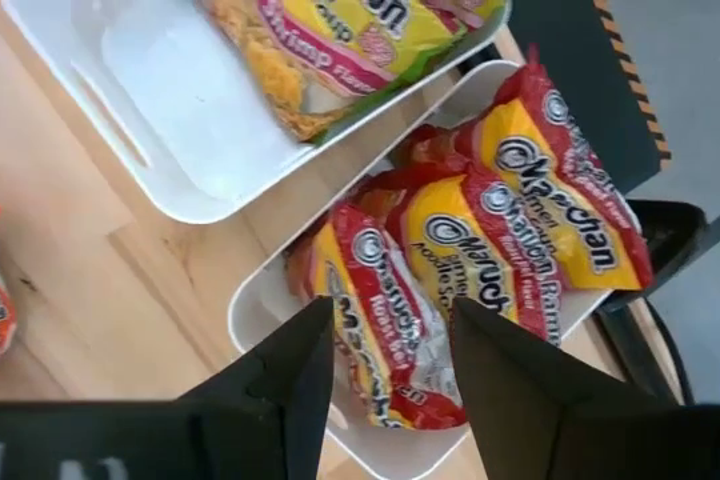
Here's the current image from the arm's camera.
**State the position of the red Maruchan packet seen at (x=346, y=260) relative to the fingertips of the gripper as x, y, z values in centimeters, with the camera axes being x right, y down, z forward.**
(-1.3, -1.1, 7.3)

